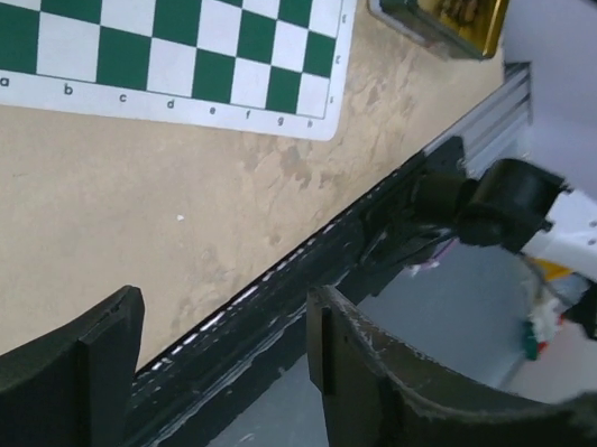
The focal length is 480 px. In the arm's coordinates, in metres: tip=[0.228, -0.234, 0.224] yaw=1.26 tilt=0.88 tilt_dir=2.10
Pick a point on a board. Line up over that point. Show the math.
Board: pixel (161, 30)
Spot straight below the gripper: (34, 197)
Error right in the picture ~ 0.093 m
Error up in the picture ~ 0.110 m
Picture right, in the arm's axes = (cos(yaw), sin(yaw)) = (cos(1.26), sin(1.26)) = (0.306, 0.952)
Picture up, in the arm's axes = (-sin(yaw), cos(yaw)) = (-0.952, 0.306)
Move = error right * picture right + error up * picture up = 0.093 * (0.306, 0.952) + 0.110 * (-0.952, 0.306) = (-0.076, 0.122) m
Goal = tip + move = (0.228, -0.234) + (-0.076, 0.122) = (0.152, -0.112) m
Distance to move = sqrt((-0.076)**2 + 0.122**2) = 0.144 m
Lined up already (within 0.02 m)? 0.144 >= 0.02, so no
